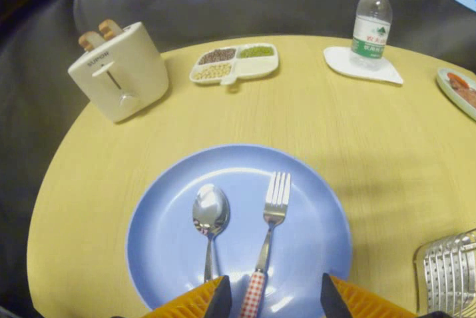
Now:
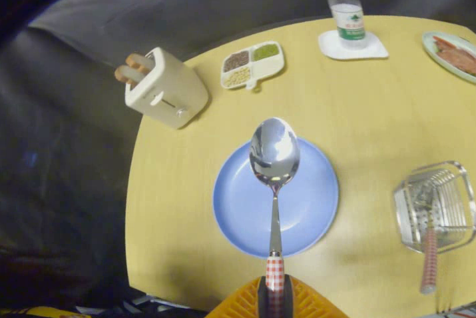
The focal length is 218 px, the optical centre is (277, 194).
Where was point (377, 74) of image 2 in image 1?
[385, 99]
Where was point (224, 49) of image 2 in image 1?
[210, 45]
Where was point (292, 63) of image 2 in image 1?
[286, 69]
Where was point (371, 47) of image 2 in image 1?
[383, 71]
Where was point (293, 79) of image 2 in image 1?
[282, 86]
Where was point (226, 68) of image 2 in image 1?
[203, 61]
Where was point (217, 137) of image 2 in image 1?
[160, 138]
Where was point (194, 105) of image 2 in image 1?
[145, 94]
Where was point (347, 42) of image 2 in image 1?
[357, 59]
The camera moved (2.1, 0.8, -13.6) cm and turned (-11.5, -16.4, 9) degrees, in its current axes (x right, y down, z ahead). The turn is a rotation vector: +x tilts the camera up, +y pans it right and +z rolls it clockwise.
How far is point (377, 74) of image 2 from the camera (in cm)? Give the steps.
In image 1: (385, 99)
Lens distortion: too large to triangulate
Estimated depth ~ 32.9 cm
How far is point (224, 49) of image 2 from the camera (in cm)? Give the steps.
In image 1: (210, 45)
Lens distortion: too large to triangulate
Estimated depth ~ 51.4 cm
